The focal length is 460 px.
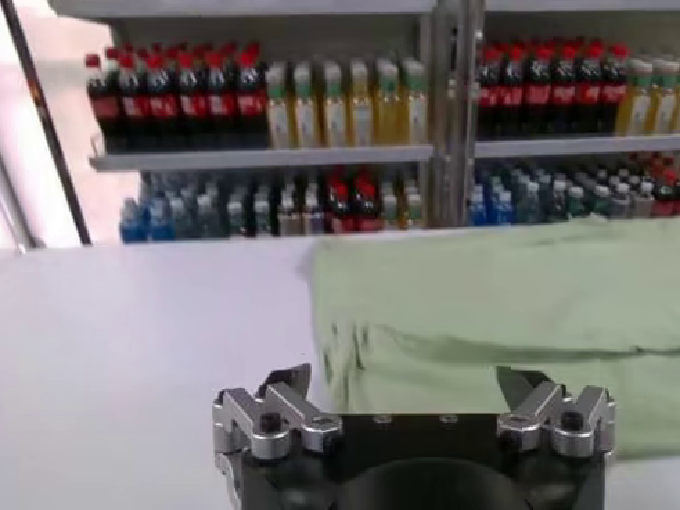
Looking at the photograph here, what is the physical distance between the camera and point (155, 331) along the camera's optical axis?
0.41 metres

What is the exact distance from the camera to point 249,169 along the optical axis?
147.2 centimetres

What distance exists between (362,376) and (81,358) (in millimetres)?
229

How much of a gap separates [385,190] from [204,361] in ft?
3.39

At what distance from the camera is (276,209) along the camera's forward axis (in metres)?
1.33

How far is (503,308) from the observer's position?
0.41 m

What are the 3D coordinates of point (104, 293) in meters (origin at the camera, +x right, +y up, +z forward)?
(-0.231, -0.038, 0.469)

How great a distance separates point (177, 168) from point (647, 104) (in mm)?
1272

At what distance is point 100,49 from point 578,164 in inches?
64.86

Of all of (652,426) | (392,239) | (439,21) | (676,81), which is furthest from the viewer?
(676,81)

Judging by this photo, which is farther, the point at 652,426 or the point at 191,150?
the point at 191,150

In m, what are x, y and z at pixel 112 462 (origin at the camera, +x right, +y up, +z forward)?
(-0.140, -0.128, 0.292)

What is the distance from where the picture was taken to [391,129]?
3.965ft

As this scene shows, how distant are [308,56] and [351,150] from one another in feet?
1.34

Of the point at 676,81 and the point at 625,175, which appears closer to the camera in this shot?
the point at 676,81

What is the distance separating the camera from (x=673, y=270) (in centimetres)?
44.9

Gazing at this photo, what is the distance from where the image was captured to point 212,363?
36.8 centimetres

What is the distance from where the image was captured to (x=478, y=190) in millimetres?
1336

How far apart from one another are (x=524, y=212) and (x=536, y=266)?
35.31 inches

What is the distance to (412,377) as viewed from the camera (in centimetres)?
33.8

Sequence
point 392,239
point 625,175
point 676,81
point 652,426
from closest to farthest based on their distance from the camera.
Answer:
point 652,426, point 392,239, point 676,81, point 625,175

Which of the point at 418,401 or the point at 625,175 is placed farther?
the point at 625,175

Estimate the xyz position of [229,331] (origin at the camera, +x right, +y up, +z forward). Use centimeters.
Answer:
(-9.5, -6.6, 40.3)
